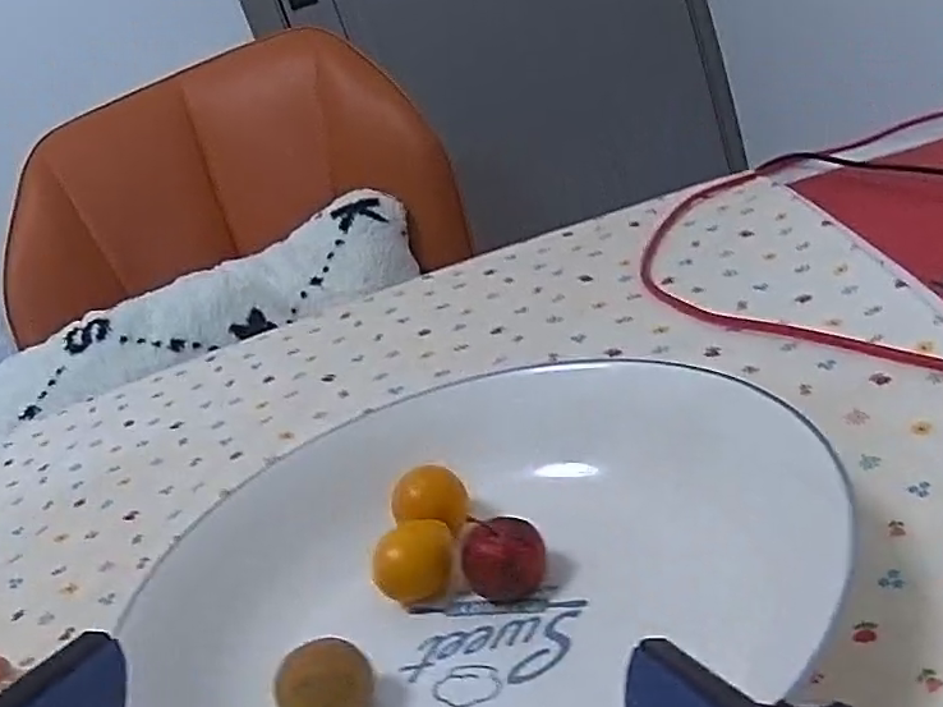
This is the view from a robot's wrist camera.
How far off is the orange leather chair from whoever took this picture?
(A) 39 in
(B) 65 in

(A)

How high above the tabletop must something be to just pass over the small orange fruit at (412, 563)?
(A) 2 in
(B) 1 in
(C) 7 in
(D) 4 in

(B)

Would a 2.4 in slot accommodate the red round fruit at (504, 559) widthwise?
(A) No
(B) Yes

(B)

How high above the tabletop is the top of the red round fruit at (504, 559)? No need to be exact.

1 in

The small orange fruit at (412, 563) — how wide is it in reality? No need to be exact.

1 in

